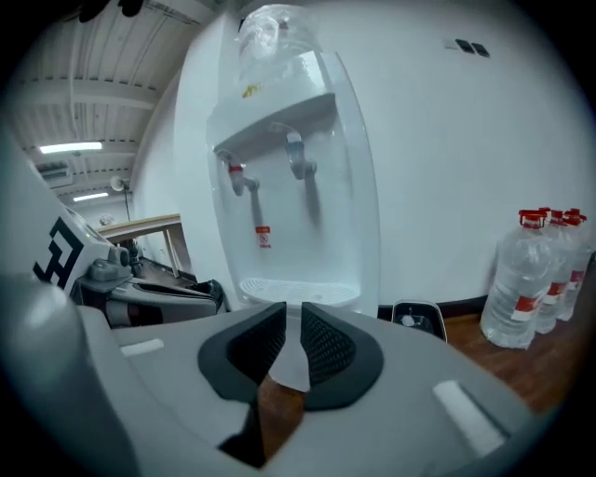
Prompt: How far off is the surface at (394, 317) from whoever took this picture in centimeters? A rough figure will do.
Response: 39 cm

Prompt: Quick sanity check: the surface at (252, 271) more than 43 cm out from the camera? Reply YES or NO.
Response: NO

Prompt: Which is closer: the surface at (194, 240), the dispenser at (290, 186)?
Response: The dispenser at (290, 186)

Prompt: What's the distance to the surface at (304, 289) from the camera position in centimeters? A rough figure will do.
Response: 23 cm

